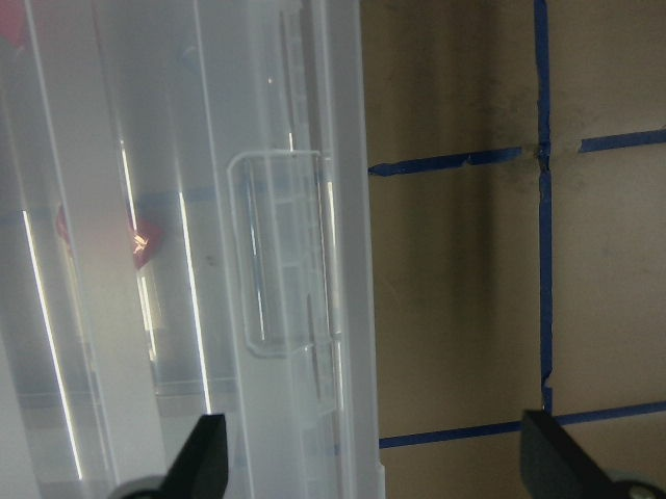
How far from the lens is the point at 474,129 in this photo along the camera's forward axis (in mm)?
368

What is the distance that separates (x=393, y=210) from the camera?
0.38 m

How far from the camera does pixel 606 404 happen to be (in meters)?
0.43

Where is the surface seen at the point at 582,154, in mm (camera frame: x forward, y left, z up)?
(375, -190, 72)

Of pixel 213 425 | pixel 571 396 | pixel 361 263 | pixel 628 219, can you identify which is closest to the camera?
pixel 213 425

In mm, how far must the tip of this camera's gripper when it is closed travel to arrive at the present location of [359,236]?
87

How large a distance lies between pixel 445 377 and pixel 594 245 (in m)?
0.17

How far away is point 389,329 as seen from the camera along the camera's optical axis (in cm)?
40.3

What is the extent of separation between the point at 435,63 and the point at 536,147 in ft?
0.33

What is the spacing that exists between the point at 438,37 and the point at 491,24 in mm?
40

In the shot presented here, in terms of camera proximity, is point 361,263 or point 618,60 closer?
point 361,263

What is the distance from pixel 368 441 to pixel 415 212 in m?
0.19

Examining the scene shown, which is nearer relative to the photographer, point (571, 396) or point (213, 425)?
point (213, 425)

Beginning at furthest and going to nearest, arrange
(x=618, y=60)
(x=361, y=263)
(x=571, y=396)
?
(x=571, y=396)
(x=618, y=60)
(x=361, y=263)

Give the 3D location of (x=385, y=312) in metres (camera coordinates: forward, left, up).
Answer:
(0.399, -0.038, -0.055)

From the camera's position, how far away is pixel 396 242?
0.39 meters

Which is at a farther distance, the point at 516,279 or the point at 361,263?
the point at 516,279

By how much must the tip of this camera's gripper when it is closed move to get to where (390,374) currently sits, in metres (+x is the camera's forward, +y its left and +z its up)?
(0.253, -0.033, -0.050)

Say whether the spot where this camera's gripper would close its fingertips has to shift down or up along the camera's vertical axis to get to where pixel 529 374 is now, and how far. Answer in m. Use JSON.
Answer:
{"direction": "down", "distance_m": 0.052}

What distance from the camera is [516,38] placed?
353mm

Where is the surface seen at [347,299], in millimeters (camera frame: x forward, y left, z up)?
(222, -4, -25)

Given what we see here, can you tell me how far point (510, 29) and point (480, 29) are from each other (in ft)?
0.07

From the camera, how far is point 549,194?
38.2 centimetres

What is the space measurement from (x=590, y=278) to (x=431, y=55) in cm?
22.3

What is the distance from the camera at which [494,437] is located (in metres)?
0.43

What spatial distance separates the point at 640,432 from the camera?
17.16 inches

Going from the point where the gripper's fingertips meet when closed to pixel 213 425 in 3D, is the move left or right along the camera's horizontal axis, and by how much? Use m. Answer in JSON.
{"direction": "left", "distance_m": 0.046}
